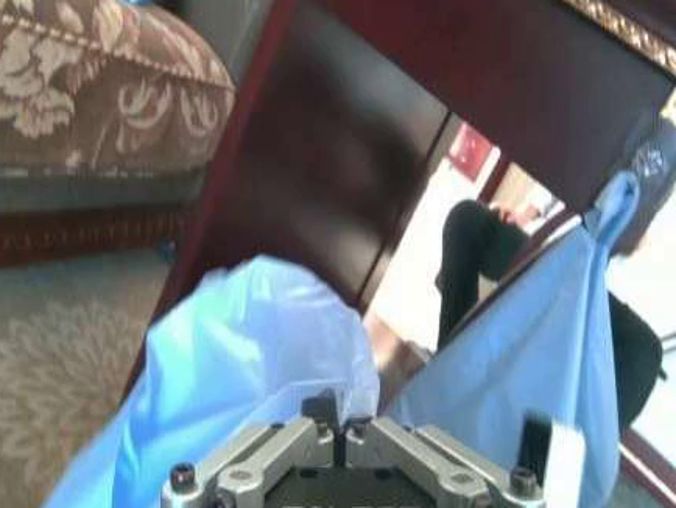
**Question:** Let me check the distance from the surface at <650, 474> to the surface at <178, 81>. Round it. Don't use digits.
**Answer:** One hundred ninety-seven centimetres.

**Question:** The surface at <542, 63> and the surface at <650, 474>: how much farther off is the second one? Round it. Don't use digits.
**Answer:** One hundred forty-three centimetres.

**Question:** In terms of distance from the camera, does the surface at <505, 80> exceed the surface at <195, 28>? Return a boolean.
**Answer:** False

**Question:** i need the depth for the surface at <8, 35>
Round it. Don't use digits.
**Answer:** Sixty-six centimetres.

